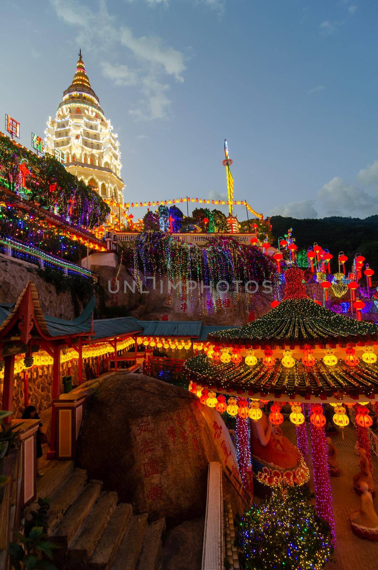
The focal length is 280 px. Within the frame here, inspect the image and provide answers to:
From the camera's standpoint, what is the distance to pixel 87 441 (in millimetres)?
6711

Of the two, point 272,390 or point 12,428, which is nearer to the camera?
point 12,428

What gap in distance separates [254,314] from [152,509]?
62.0ft

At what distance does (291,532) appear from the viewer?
5.64 m

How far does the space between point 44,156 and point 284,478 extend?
3191 centimetres

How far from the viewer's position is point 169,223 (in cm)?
3544

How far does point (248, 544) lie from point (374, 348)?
5.03 m

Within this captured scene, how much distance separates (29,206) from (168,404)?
1903cm

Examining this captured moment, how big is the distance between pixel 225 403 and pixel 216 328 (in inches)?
367

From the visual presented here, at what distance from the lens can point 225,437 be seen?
883cm

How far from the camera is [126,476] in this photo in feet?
20.8

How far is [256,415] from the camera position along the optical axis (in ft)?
22.5

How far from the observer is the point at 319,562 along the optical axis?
5457 millimetres

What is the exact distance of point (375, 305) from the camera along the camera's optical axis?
35.2m

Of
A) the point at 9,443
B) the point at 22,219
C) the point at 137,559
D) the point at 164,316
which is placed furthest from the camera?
the point at 164,316

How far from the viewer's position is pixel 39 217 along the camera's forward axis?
21.1 meters

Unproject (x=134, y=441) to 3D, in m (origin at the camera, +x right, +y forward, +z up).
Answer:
(-1.26, 6.59, -3.62)

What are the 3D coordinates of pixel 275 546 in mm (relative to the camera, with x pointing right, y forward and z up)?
(1644, 5395, -4952)

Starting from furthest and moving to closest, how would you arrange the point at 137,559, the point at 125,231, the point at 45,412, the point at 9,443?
the point at 125,231 > the point at 45,412 > the point at 137,559 > the point at 9,443

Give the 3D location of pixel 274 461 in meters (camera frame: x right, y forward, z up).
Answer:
(2.63, 8.75, -5.43)

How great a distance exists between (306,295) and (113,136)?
58809 millimetres

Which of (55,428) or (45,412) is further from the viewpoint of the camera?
(45,412)

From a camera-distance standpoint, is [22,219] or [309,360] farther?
[22,219]
